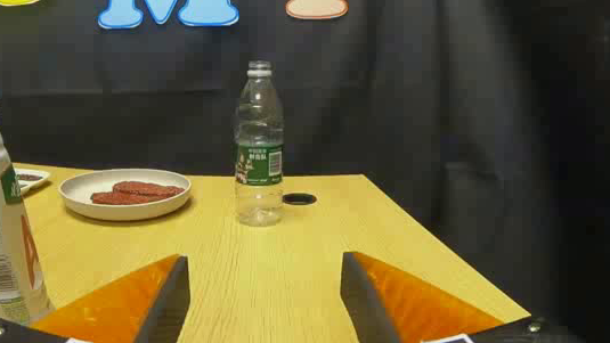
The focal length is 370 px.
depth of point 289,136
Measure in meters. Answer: roughly 0.906 m
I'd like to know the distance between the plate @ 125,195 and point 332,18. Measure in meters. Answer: roughly 0.697 m
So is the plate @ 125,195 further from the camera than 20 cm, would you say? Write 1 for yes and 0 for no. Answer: 1
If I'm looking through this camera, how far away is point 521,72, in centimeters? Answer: roughly 75.8 cm
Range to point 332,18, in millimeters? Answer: roughly 865 mm
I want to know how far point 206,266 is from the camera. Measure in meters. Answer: roughly 0.338 m
